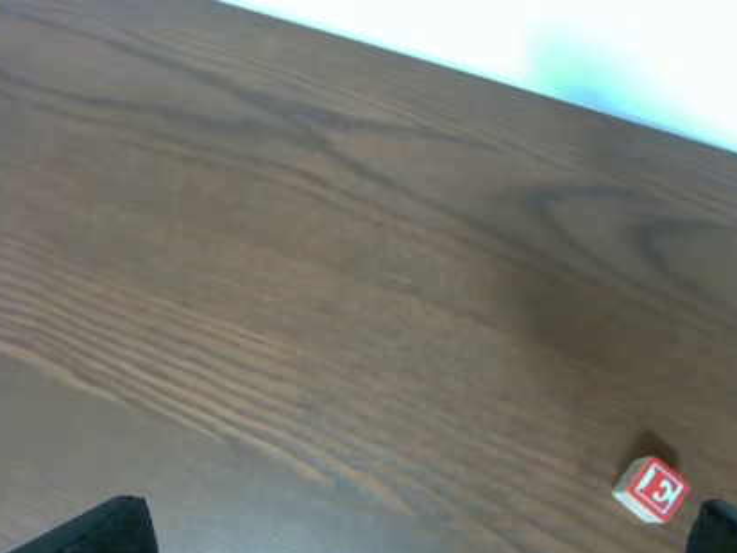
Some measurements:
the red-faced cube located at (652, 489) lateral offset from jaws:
right: 14.7 centimetres
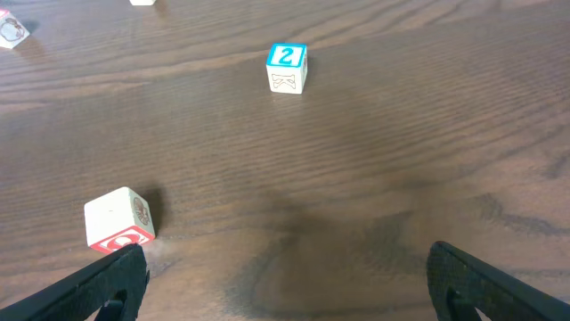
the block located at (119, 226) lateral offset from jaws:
left: 10.1 centimetres
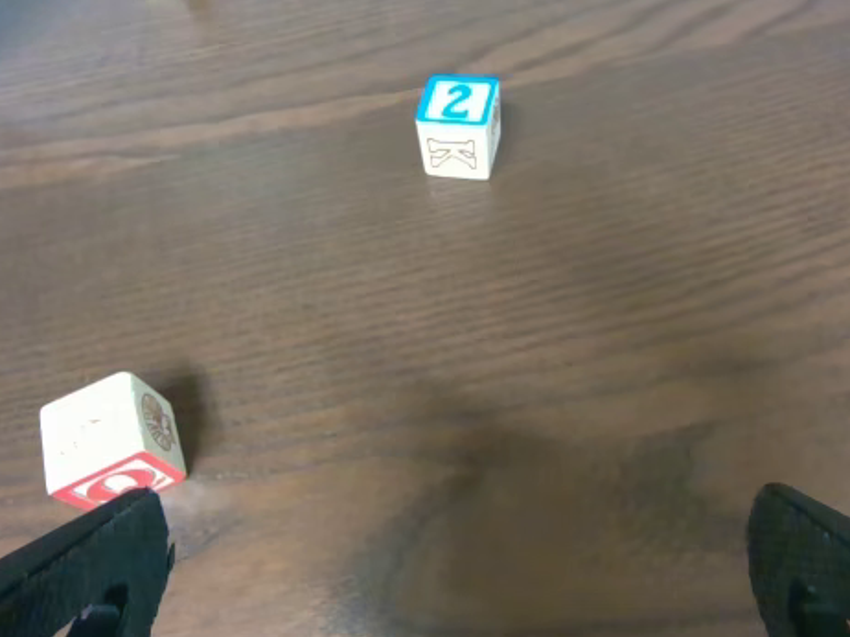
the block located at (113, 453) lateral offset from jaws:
left: 10.1 centimetres
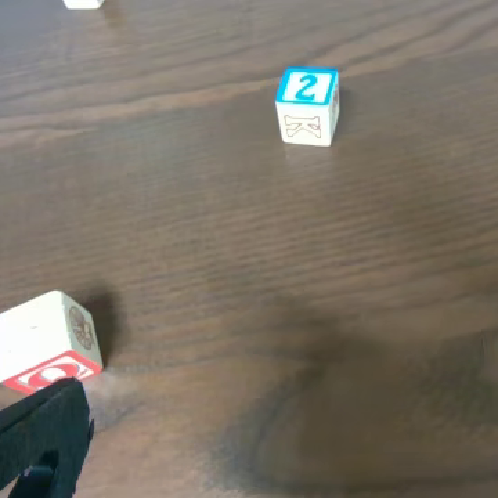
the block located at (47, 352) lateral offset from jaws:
left: 10.1 centimetres
